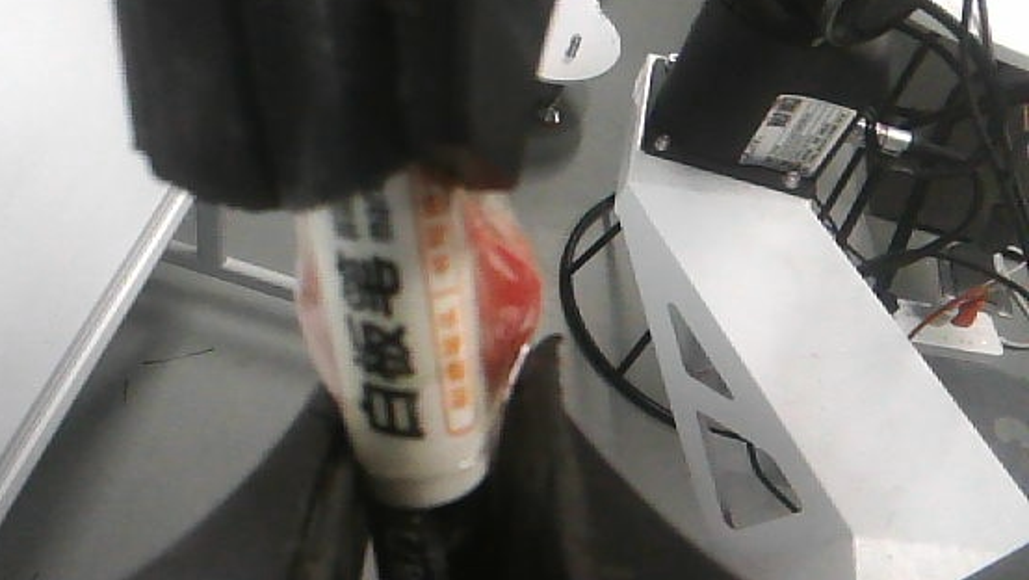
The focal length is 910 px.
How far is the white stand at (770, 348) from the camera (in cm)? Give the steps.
Actual size ≈ 12.6 cm
Edge pixels: (677, 419), (861, 281)
Size in pixels = √((861 - 677)² + (419 - 281)²) = 230 px
Distance = focal length · actual size / size in pixels = 910 · 12.6 / 230 = 49.9 cm
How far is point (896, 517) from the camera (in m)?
0.471
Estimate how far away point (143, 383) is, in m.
1.241
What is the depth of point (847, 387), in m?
0.478
